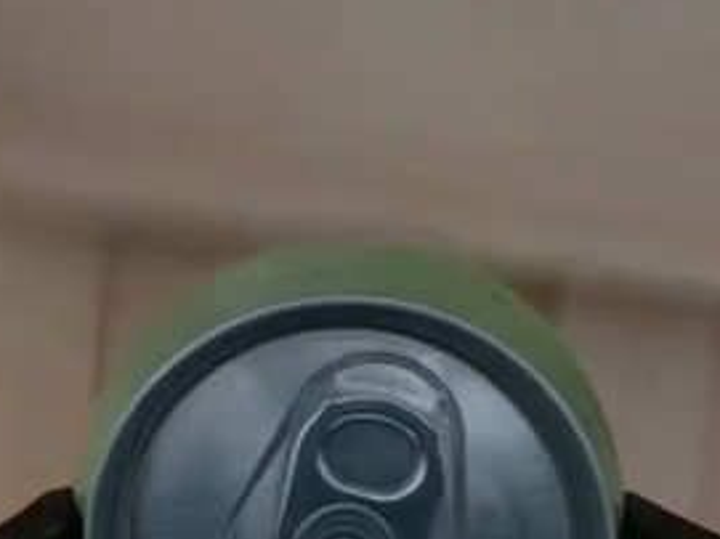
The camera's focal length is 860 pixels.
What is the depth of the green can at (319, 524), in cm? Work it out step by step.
True span ≈ 5.5 cm
Endpoints: (86, 524), (615, 524)
Span in pixels = 615 − 86 = 529 px
Depth = focal length × true span / span in pixels = 860 × 5.5 / 529 = 8.9 cm
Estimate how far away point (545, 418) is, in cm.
8.5
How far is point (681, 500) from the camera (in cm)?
25.0
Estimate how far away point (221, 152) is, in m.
0.211
